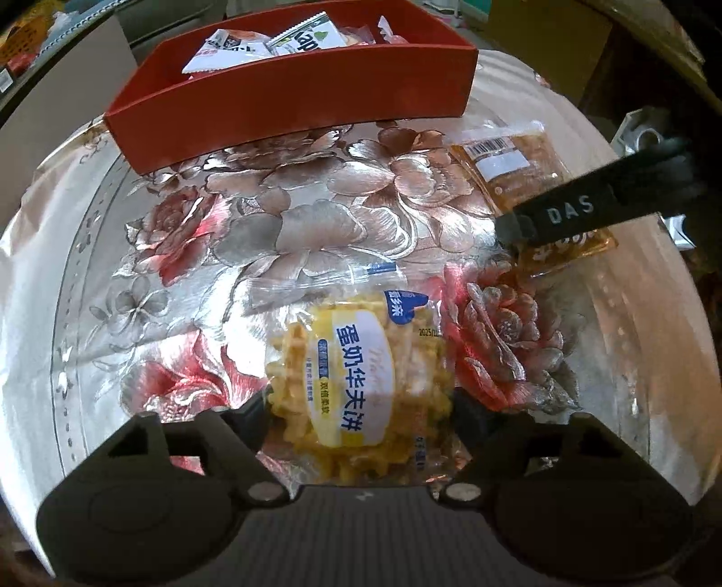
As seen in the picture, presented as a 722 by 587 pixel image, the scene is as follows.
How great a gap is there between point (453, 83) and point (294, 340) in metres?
0.229

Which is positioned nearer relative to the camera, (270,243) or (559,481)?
(559,481)

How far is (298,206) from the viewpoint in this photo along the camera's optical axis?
0.205 m

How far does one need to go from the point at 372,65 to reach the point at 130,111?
179mm

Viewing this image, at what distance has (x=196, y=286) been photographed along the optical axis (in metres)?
0.184

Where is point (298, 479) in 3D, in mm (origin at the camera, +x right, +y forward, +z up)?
(-31, 145, -79)

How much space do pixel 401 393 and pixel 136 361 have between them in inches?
6.13

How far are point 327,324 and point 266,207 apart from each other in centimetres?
11.2

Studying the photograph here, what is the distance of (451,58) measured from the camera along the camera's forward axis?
0.190m

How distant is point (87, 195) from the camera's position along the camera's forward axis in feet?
0.726

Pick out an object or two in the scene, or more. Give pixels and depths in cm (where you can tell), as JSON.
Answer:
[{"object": "yellow waffle packet", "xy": [357, 384], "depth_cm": 12.9}, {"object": "grey counter", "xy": [59, 81]}]

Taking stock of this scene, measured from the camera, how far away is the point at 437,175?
0.709 feet

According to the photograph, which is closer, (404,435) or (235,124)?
(404,435)

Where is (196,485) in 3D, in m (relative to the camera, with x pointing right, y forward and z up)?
(-0.034, 0.056, -0.035)

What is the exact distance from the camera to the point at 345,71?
192mm

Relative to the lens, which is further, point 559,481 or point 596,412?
point 596,412

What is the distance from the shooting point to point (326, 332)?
0.136 m

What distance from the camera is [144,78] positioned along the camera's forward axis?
0.207 metres
